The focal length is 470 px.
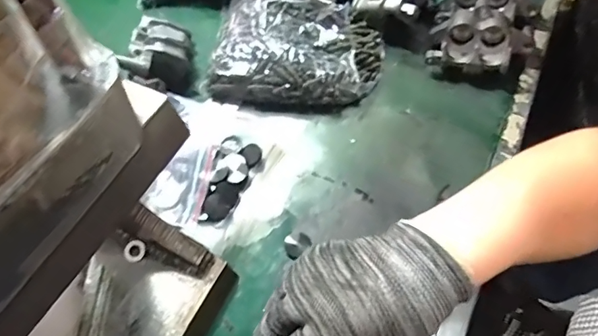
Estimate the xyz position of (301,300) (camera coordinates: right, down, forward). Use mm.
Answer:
(1, 74, 260)

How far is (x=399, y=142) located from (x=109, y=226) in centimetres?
33.3

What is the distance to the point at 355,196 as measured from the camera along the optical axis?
0.45 m

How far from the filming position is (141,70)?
491 mm

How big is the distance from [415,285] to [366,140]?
24.2cm

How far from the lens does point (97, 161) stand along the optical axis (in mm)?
181

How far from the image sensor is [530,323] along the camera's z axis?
420 mm

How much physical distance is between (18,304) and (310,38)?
42.7 cm

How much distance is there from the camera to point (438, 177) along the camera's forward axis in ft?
1.51

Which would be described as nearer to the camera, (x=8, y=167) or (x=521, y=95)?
(x=8, y=167)

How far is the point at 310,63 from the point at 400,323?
0.33m

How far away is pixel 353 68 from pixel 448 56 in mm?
107

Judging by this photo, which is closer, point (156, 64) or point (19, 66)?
point (19, 66)

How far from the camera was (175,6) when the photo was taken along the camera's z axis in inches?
24.70

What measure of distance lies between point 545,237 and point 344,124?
23.5cm

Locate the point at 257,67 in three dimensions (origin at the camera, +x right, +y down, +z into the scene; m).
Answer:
(-0.045, -0.110, 0.505)

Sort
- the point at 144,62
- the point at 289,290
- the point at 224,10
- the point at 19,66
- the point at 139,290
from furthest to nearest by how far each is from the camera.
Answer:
the point at 224,10 → the point at 144,62 → the point at 139,290 → the point at 289,290 → the point at 19,66

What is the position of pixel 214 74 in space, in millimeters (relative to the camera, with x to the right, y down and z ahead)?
(-94, -104, 513)

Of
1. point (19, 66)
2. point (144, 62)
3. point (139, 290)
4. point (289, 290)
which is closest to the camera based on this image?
point (19, 66)

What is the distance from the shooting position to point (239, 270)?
0.41 m

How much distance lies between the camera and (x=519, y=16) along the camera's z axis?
573 millimetres

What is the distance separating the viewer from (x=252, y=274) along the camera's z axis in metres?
0.41

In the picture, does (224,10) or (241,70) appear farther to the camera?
(224,10)
